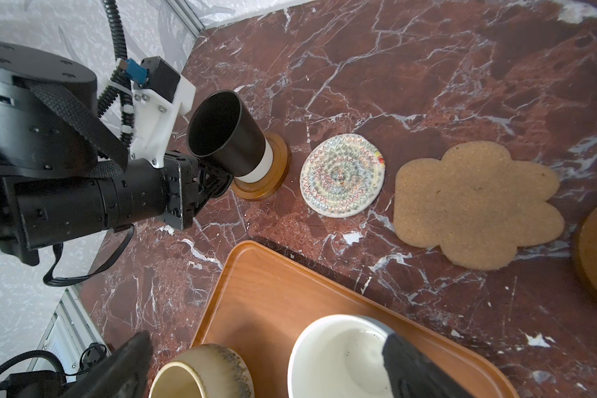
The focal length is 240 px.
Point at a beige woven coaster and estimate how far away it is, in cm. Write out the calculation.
Location: (341, 174)
Edges: (315, 211), (369, 142)
Span in the image = sqrt((369 - 315)**2 + (211 - 142)**2) = 88 px
Actual span ~ 10.4 cm
Distance = focal length * actual span / span in the image = 240 * 10.4 / 88 = 28.4 cm
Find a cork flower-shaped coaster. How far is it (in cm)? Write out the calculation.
Location: (476, 205)
Edges: (477, 269), (481, 140)
Span in the image = sqrt((481 - 477)**2 + (269 - 140)**2) = 129 px
Actual span ~ 11.8 cm
Distance = focal length * actual span / span in the image = 240 * 11.8 / 129 = 22.0 cm
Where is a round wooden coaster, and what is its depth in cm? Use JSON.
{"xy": [266, 180], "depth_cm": 35.3}
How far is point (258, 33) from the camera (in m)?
0.49
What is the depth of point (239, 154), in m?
0.30
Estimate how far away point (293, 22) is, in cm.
44.3
